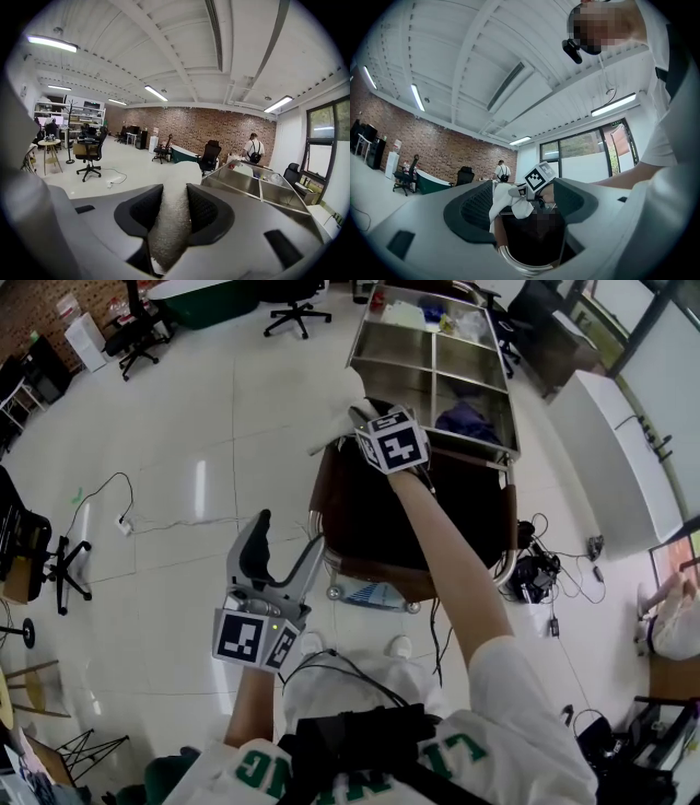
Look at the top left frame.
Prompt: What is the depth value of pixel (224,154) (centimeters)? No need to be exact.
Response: 322 centimeters

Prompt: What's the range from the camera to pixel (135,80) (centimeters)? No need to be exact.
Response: 245 centimeters

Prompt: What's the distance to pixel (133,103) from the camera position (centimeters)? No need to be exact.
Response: 507 centimeters

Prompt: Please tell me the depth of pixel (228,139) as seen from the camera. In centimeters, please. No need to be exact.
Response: 312 centimeters

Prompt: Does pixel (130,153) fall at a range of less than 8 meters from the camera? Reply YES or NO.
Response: YES

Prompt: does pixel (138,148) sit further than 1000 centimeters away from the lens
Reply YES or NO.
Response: NO

